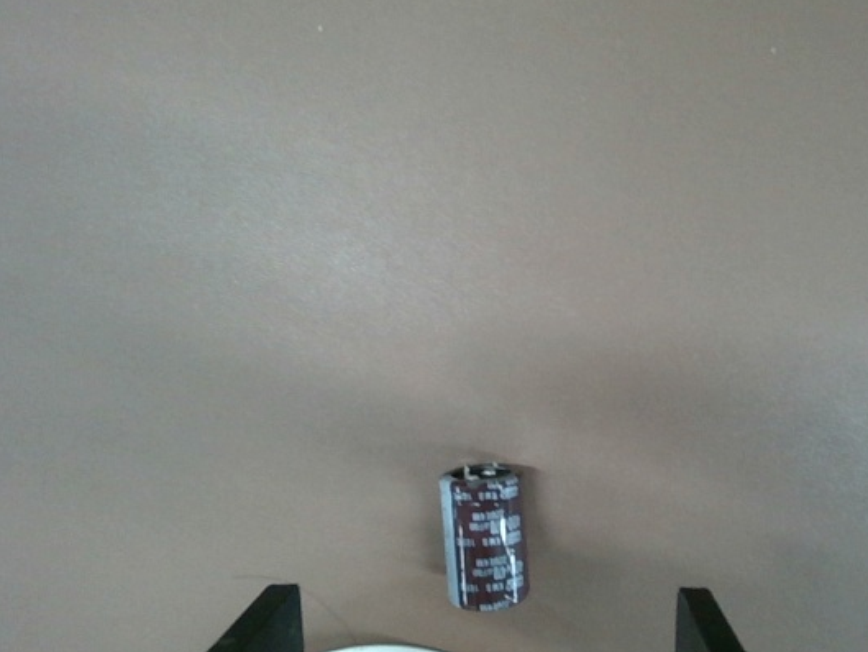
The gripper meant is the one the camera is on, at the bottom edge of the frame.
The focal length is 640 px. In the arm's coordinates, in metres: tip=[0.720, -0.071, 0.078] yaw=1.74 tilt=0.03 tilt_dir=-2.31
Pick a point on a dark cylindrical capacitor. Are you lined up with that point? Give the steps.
Dark cylindrical capacitor: at (484, 546)
Spot straight below the gripper: (502, 553)
Offset right in the picture ≈ -0.006 m
Offset up in the picture ≈ 0.003 m
Picture right, in the arm's axes = (cos(yaw), sin(yaw)) = (cos(1.74), sin(1.74)) = (-0.168, 0.986)
Picture up, in the arm's axes = (-sin(yaw), cos(yaw)) = (-0.986, -0.168)
Move = offset right · picture right + offset up · picture up = -0.006 · (-0.168, 0.986) + 0.003 · (-0.986, -0.168) = (-0.002, -0.006) m
New position = tip + move = (0.720, -0.071) + (-0.002, -0.006) = (0.718, -0.077) m
Distance to move = √((-0.002)² + (-0.006)²) = 0.006 m
Lined up (within 0.02 m)? 0.006 < 0.02, so yes
